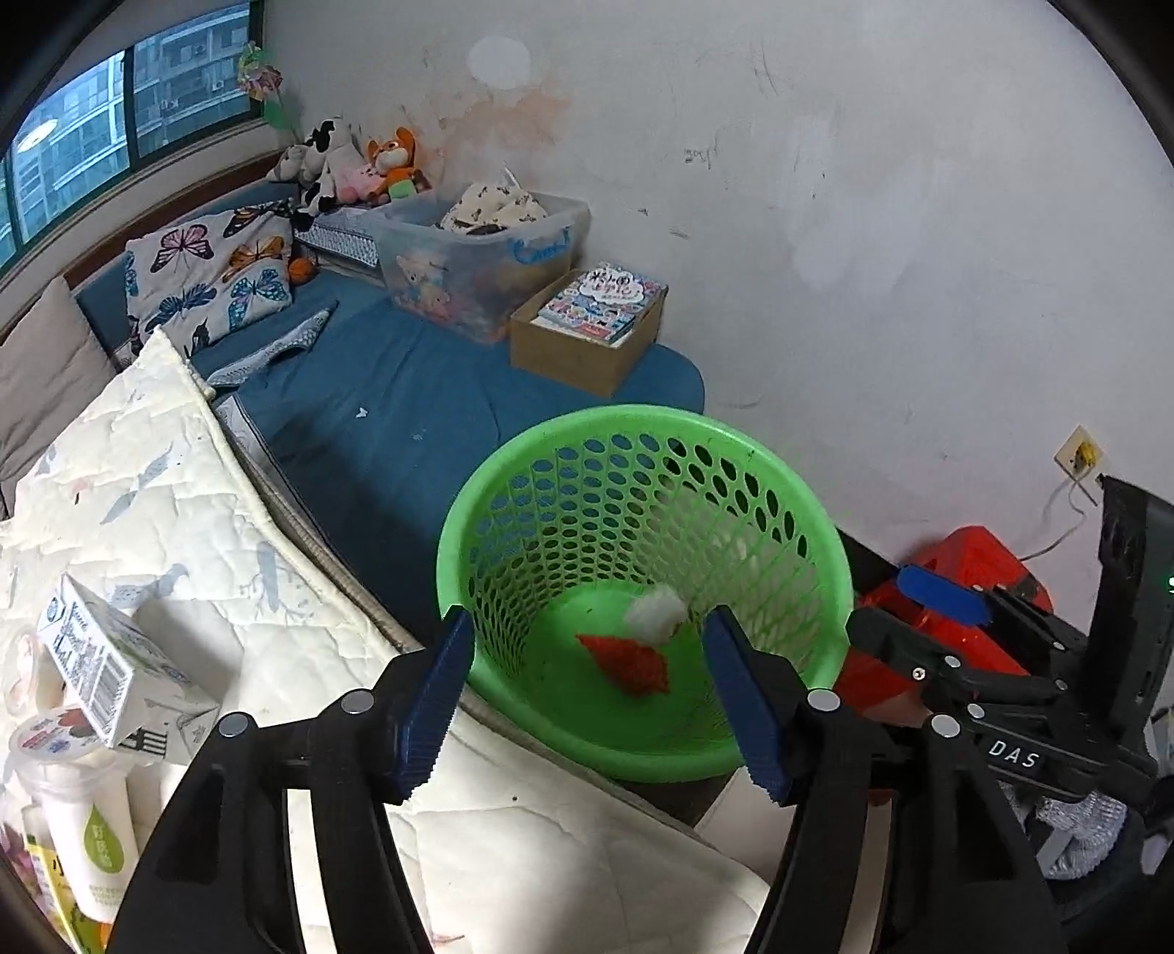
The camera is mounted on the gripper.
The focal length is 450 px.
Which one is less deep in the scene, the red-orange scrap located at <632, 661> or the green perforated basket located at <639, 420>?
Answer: The green perforated basket is closer to the camera.
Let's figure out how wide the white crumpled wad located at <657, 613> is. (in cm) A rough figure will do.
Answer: The white crumpled wad located at <657, 613>: about 7 centimeters.
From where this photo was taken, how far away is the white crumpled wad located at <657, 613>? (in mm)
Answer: 468 millimeters, roughly.
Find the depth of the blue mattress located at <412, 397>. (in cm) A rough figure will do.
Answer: Around 74 centimeters.
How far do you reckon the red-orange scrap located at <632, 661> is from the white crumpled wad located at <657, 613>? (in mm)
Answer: It's about 60 millimeters.
